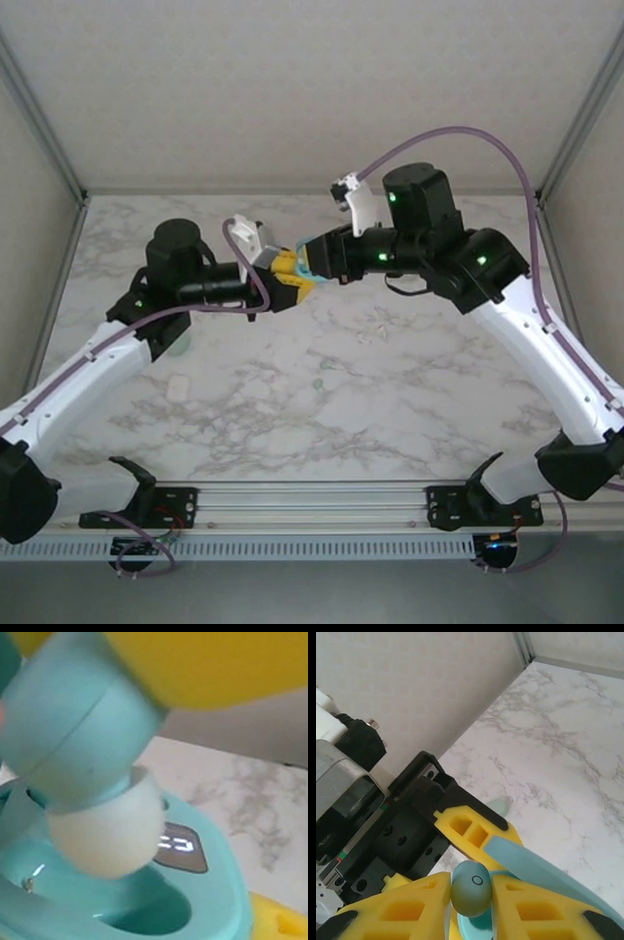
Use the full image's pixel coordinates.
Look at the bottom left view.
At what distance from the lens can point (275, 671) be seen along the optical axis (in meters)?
0.05

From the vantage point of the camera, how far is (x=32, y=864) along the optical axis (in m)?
0.07

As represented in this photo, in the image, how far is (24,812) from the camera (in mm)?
84

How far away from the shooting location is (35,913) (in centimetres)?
6.4

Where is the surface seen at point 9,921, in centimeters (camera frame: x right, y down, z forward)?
(-1.6, 1.5, 6.3)

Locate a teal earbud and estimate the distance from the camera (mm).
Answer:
[70, 722], 50 mm

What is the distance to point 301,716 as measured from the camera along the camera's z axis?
75.9 centimetres

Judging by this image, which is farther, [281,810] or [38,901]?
[281,810]

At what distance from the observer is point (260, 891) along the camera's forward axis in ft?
1.84

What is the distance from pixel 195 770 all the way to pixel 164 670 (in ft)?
2.09

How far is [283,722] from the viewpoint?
77.0cm

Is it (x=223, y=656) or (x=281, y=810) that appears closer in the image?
(x=223, y=656)

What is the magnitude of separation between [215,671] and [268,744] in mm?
760

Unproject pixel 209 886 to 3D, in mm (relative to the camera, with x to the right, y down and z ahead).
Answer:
(7, 13, 78)

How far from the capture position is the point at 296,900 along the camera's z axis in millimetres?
559

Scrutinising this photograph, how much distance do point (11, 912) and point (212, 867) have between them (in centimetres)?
3.1

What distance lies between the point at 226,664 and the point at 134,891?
0.04m
